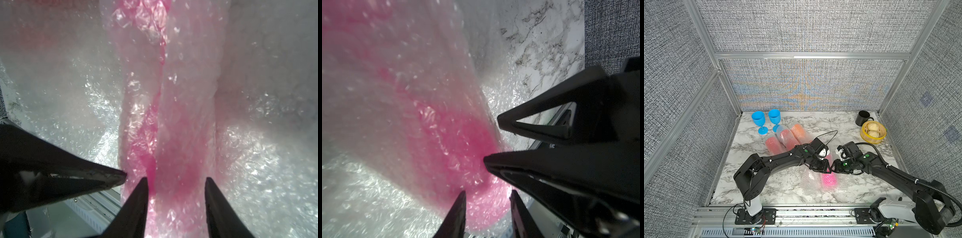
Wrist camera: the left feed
1. How would the gripper need to translate, in its own coordinates, for its tips to touch the bubble wrap at (x=289, y=147) (inches)?
3.8 to the right; 0.0 up; 1.4 forward
